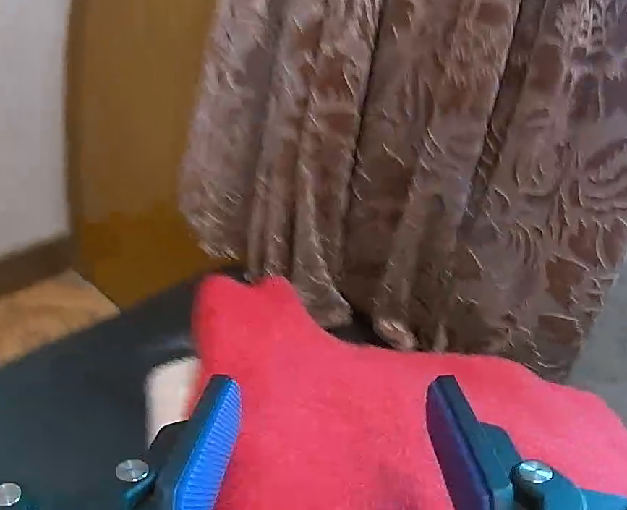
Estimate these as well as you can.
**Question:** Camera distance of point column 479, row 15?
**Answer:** About 33.8 centimeters

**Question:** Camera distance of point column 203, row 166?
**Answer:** About 58.6 centimeters

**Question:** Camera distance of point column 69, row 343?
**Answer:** About 49.1 centimeters

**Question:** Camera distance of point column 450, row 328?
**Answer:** About 51.3 centimeters

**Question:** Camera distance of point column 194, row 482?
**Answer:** About 8.2 centimeters

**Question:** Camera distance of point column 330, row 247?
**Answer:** About 55.1 centimeters

